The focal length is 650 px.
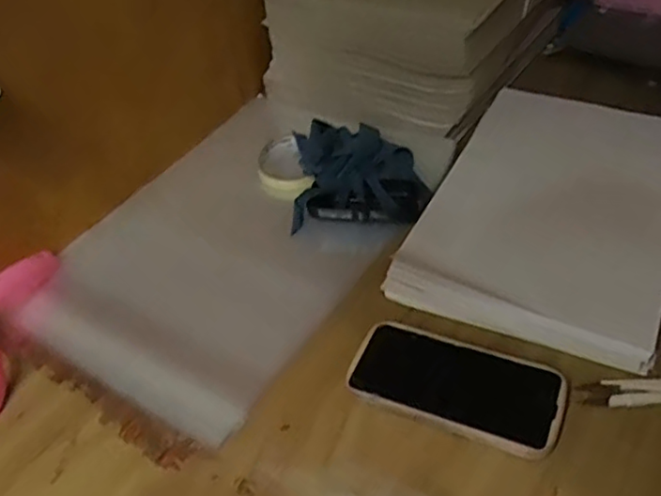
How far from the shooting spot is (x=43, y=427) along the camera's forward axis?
0.514 metres

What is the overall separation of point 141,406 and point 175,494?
3.28 inches

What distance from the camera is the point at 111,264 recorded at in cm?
64.0

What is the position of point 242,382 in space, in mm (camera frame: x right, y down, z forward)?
(-71, 109, 530)

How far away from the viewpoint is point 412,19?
67.3 cm

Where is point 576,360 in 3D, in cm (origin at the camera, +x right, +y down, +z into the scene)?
(19.6, 8.9, 51.8)

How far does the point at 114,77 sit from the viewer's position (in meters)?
0.692

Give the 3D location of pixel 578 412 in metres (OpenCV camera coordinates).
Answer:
(0.185, 0.123, 0.487)

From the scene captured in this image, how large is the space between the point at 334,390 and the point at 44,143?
1.170 ft

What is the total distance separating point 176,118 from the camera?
0.768 metres

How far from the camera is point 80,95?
655 millimetres

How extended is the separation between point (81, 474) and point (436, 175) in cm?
46.7

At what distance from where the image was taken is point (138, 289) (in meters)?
0.616

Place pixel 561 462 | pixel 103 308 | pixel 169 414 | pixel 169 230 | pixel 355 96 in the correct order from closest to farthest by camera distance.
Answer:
pixel 561 462 → pixel 169 414 → pixel 103 308 → pixel 169 230 → pixel 355 96

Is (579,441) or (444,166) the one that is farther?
(444,166)

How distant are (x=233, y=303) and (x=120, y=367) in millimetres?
111

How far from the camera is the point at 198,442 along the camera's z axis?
0.495 meters

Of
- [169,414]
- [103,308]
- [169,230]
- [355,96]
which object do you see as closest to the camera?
[169,414]

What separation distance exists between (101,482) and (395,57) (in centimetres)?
50.6

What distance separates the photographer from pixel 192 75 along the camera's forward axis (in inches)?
30.10

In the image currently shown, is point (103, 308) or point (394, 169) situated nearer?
point (103, 308)

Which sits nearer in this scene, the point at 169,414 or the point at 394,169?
the point at 169,414

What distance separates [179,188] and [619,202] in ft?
1.502
